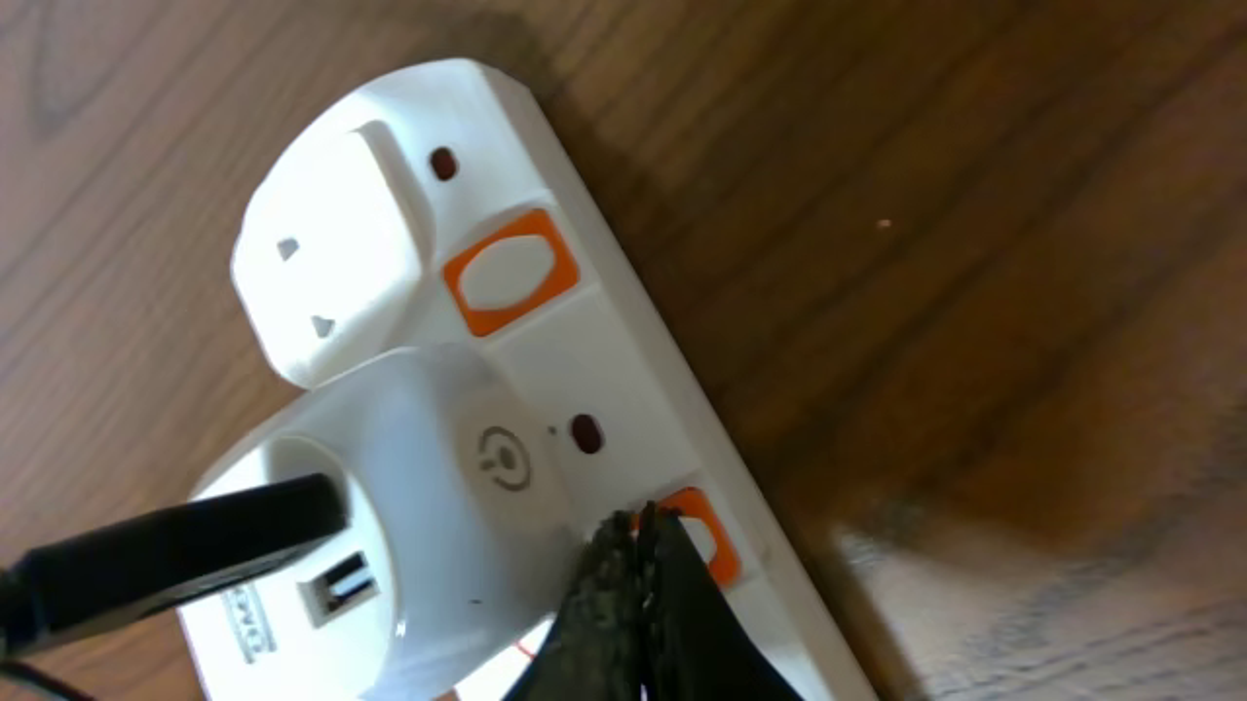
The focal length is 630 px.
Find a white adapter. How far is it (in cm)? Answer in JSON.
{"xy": [375, 620], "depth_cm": 7.9}
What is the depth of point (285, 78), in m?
0.166
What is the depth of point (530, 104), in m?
0.126
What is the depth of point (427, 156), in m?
0.115
